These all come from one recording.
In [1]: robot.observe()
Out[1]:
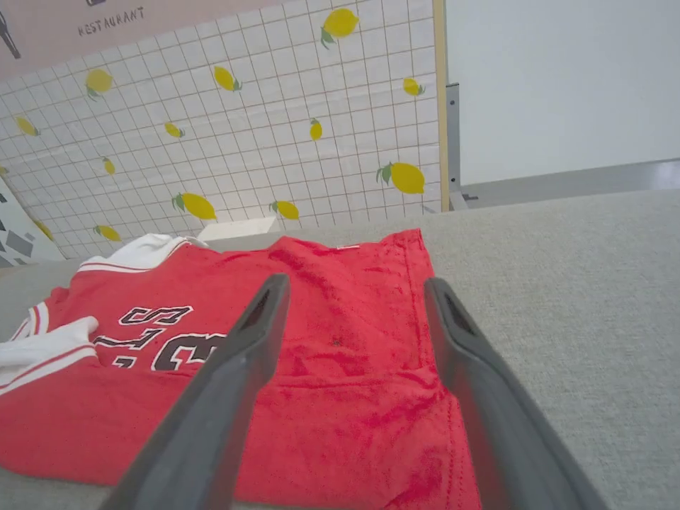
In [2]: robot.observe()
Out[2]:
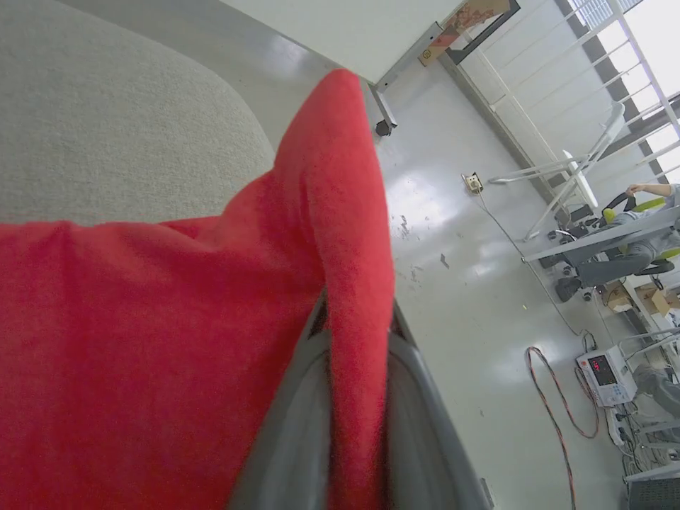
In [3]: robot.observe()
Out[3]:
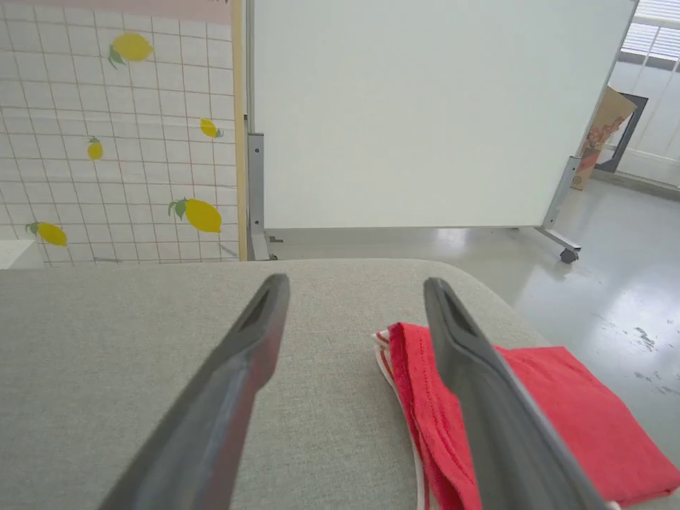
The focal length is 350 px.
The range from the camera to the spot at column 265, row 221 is 44 inches.
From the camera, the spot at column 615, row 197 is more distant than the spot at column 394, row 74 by 45 inches.
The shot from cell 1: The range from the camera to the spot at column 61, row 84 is 33 inches.
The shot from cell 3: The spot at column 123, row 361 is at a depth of 10 inches.
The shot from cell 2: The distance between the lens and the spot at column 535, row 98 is 115 inches.
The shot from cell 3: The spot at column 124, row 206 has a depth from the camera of 32 inches.
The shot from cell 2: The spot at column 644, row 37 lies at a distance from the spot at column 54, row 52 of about 148 inches.
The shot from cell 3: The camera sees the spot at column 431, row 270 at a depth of 19 inches.
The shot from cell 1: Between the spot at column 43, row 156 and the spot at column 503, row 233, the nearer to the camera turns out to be the spot at column 503, row 233.
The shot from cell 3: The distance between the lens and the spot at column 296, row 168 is 42 inches.
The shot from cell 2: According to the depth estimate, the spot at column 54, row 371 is 5 inches from the camera.
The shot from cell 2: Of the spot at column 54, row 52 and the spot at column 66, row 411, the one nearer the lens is the spot at column 66, row 411.
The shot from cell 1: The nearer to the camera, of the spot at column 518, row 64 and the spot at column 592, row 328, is the spot at column 592, row 328.
